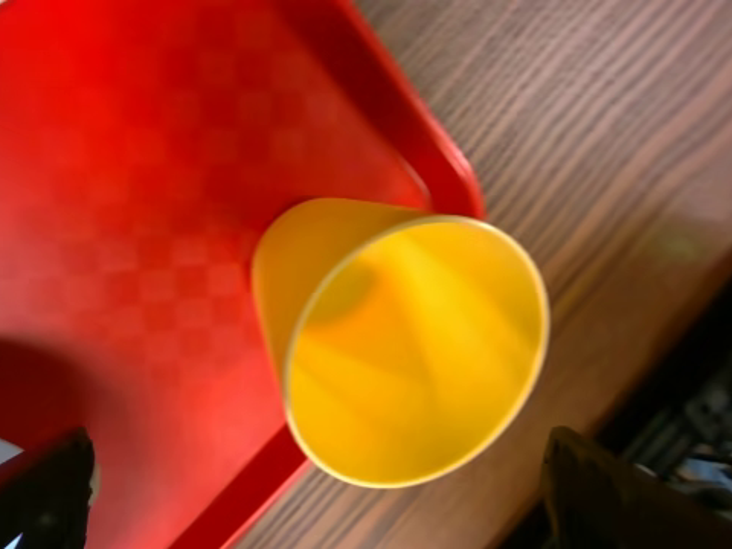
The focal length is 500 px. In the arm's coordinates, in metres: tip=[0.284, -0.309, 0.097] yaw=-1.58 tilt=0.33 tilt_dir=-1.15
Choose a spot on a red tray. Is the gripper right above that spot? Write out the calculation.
Red tray: pixel (105, 134)
Spot straight below the gripper: (239, 280)
Gap right in the picture ≈ -0.042 m
Gap up in the picture ≈ 0.055 m
Picture right, in the arm's axes = (cos(yaw), sin(yaw)) = (cos(-1.58), sin(-1.58)) = (-0.009, -1.000)
Picture up, in the arm's axes = (-sin(yaw), cos(yaw)) = (1.000, -0.009)
Move = gap right × picture right + gap up × picture up = -0.042 × (-0.009, -1.000) + 0.055 × (1.000, -0.009) = (0.055, 0.042) m
Target = tip + move = (0.284, -0.309) + (0.055, 0.042) = (0.339, -0.267) m
Length of the move = √(0.055² + 0.042²) = 0.069 m
Lined up (within 0.02 m)? 0.069 ≥ 0.02, so no
